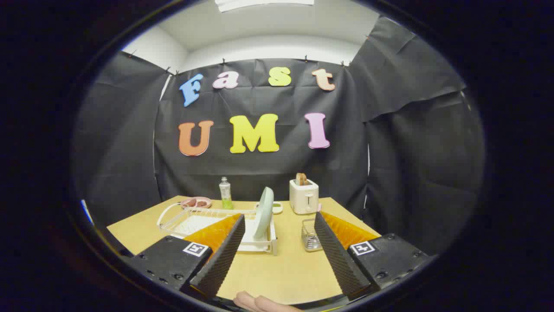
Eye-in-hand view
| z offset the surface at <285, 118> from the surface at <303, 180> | 251mm |
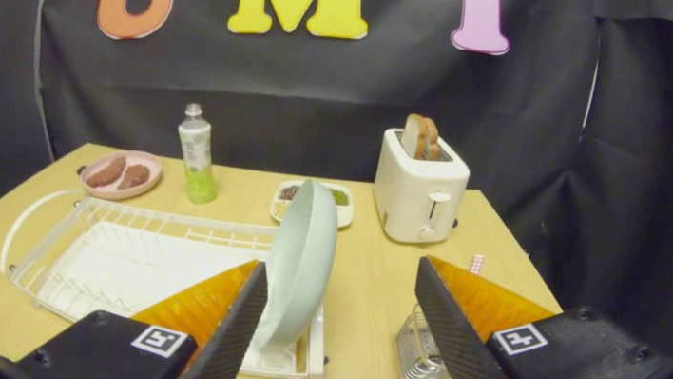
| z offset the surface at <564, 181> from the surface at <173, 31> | 187mm |
